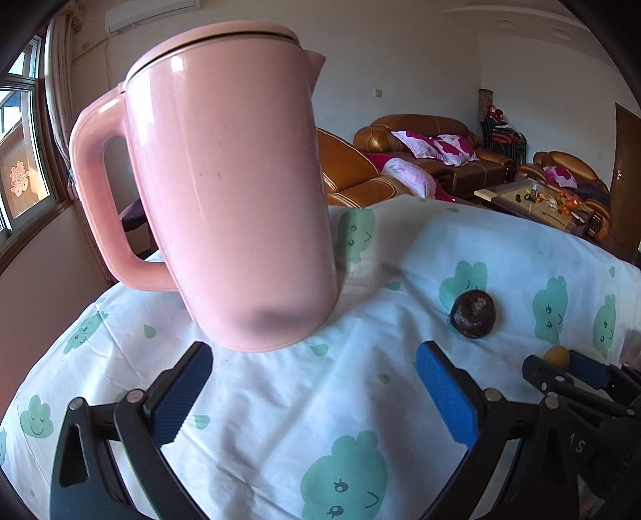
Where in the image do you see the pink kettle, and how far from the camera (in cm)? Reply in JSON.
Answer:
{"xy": [232, 200], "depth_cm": 11.9}

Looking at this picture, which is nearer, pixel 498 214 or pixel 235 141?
pixel 235 141

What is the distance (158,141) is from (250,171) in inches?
2.18

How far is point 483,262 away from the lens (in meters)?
0.18

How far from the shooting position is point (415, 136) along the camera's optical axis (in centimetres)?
190.3

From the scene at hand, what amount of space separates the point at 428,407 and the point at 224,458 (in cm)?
12.8

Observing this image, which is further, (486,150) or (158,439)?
(486,150)

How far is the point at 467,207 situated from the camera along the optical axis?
20.8 centimetres

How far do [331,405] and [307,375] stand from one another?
0.03 meters

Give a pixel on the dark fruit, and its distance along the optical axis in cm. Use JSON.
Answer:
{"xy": [474, 314], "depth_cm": 15.5}

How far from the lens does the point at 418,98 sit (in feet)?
7.39

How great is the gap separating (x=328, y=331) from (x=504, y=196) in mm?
1696

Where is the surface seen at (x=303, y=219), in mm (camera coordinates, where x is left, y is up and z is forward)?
(6, 34, 150)

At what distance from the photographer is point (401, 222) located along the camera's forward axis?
21.1cm

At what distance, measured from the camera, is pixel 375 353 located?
15.7cm

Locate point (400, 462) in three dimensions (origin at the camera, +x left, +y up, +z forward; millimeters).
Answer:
(-48, -104, 99)

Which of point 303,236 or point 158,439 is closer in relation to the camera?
point 158,439

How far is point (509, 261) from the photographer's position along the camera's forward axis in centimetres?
16.5

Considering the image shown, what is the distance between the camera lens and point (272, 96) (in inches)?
3.94
